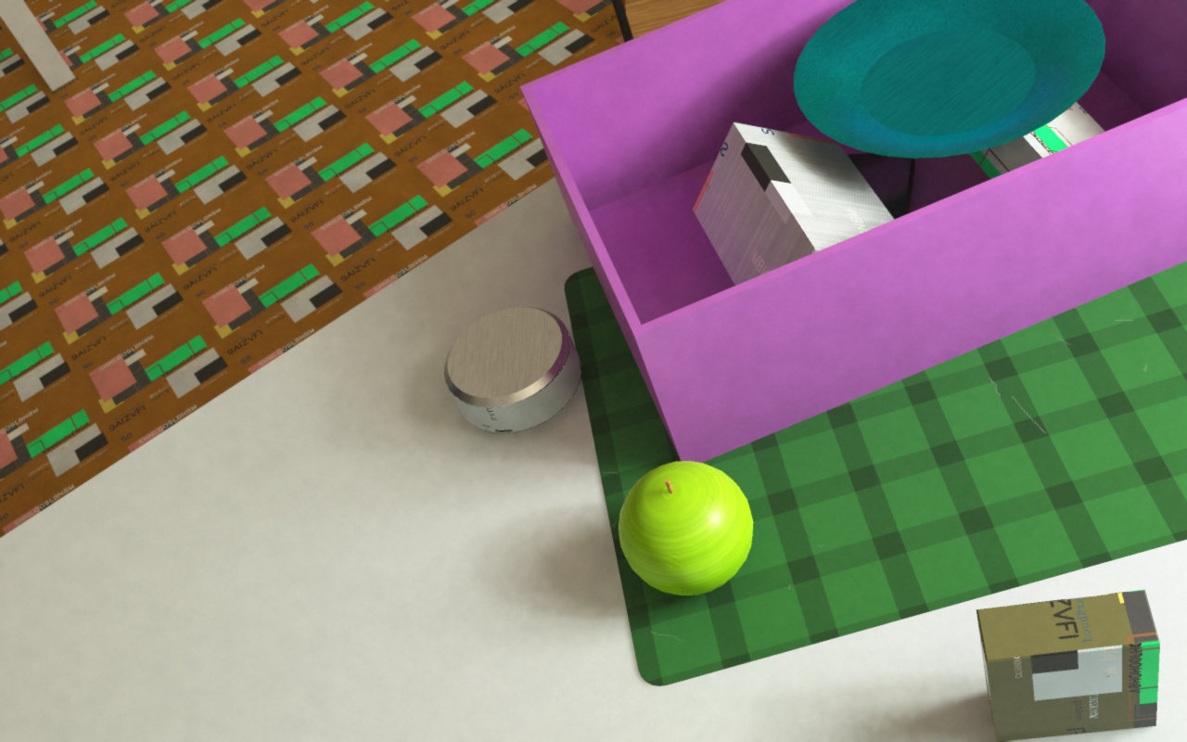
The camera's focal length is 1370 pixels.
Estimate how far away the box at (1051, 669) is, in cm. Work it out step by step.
Real size: about 7.4 cm
Endpoints: (986, 677), (1159, 656)
Size in pixels = sqrt((1159 - 986)^2 + (677 - 656)^2) = 174 px
Depth = focal length * real size / size in pixels = 1370 * 7.4 / 174 = 58.3 cm
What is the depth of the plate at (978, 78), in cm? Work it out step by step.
Real size: about 18.0 cm
Endpoints: (794, 78), (1094, 78)
Size in pixels = 1094 - 794 = 300 px
Depth = focal length * real size / size in pixels = 1370 * 18.0 / 300 = 82.2 cm
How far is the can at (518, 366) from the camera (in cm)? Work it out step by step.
Real size: about 8.2 cm
Endpoints: (454, 399), (571, 340)
Size in pixels = sqrt((571 - 454)^2 + (399 - 340)^2) = 131 px
Depth = focal length * real size / size in pixels = 1370 * 8.2 / 131 = 85.8 cm
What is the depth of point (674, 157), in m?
0.983
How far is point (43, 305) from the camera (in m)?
2.280
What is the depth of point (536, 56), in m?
2.363
